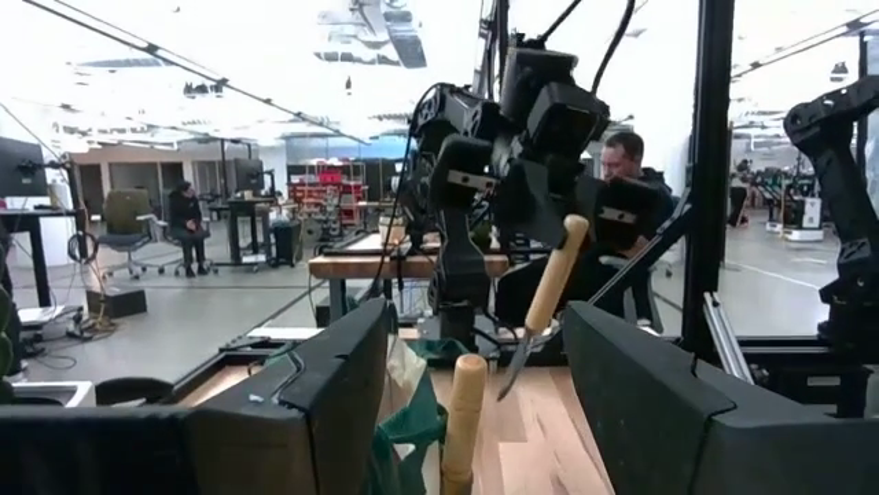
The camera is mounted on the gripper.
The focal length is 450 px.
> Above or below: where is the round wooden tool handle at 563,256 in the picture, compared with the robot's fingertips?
Above.
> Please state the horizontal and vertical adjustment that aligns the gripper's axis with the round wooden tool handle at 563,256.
Right: 7.3 centimetres and down: 5.3 centimetres.
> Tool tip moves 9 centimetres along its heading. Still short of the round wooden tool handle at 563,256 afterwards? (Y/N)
Y.
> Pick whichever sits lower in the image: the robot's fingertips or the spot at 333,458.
The spot at 333,458.
